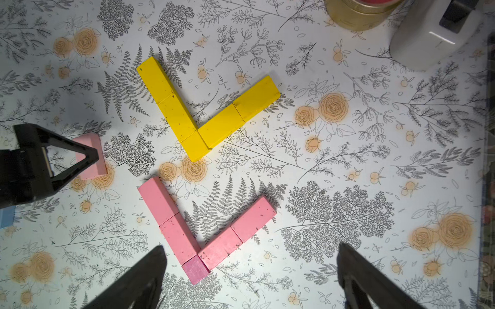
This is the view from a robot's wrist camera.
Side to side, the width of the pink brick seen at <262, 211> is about 1.2 in.
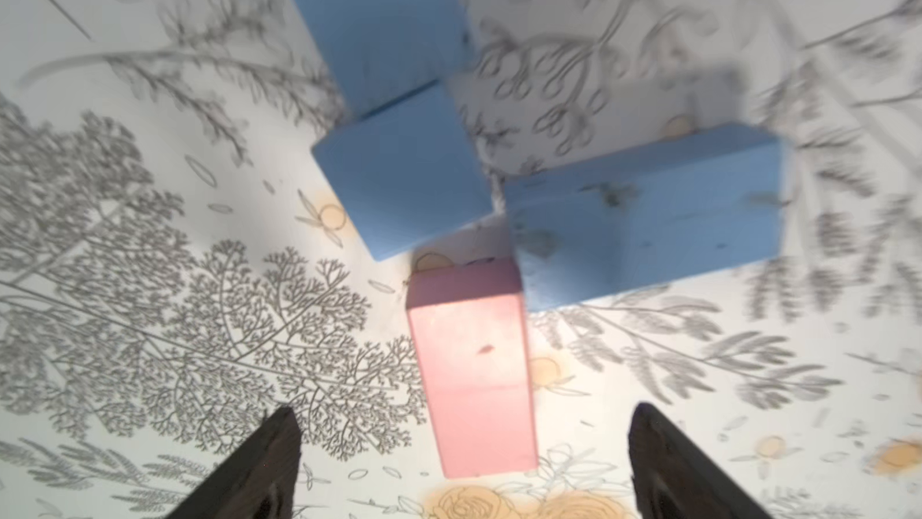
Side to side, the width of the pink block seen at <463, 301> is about 1.1 in.
